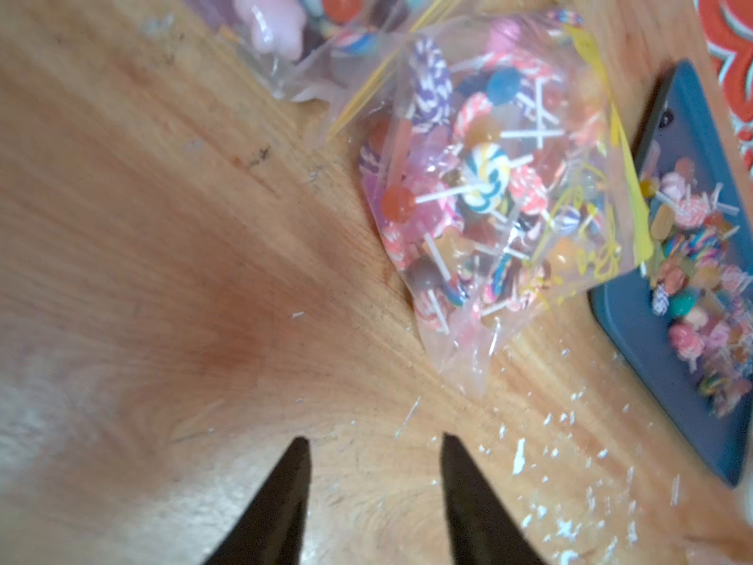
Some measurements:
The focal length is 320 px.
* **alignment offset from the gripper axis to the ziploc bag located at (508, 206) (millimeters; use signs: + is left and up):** -58, 51
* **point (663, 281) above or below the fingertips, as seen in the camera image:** above
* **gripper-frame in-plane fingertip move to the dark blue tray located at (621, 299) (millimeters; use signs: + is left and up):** -198, -43
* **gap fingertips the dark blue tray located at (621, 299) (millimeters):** 254
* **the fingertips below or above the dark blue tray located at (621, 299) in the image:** below
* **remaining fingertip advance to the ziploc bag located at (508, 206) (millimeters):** 68
